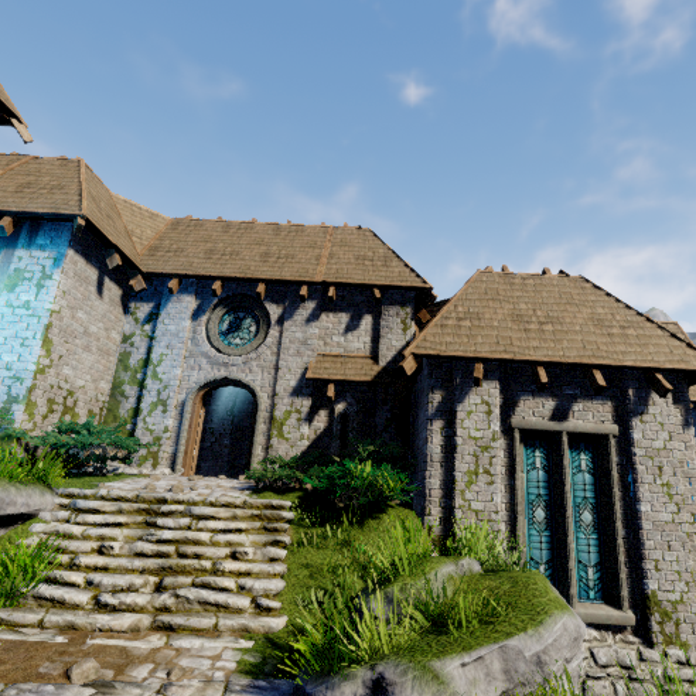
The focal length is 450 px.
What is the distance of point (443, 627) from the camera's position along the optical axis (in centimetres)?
466

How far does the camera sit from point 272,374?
13502 millimetres

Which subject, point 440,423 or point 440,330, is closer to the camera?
point 440,423

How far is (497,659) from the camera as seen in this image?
4.25m

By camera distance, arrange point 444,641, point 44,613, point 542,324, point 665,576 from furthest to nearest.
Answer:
1. point 542,324
2. point 665,576
3. point 44,613
4. point 444,641

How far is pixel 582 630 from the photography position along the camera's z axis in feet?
16.3

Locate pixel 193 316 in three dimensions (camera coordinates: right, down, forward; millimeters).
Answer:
(-4690, -947, 14189)

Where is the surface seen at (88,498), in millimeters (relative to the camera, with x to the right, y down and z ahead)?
(-5067, 2980, 9114)

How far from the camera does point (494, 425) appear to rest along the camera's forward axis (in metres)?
9.66

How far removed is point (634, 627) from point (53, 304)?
1463cm

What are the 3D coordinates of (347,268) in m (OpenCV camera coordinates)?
(0.03, -2.52, 14.51)

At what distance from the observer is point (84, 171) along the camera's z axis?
44.9 ft

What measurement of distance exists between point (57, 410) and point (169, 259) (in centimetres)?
564

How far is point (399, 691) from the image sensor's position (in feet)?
13.2

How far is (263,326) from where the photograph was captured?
14.1 meters

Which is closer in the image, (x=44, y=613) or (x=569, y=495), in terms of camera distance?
(x=44, y=613)

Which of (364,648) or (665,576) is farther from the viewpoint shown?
(665,576)

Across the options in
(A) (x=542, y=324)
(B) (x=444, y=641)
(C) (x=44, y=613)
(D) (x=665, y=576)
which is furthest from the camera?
(A) (x=542, y=324)

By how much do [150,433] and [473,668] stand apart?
36.7 ft

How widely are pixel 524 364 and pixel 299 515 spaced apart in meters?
5.95

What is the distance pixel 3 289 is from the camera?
1148 cm

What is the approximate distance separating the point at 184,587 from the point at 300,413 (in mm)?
6419

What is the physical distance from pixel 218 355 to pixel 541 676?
11.5 metres
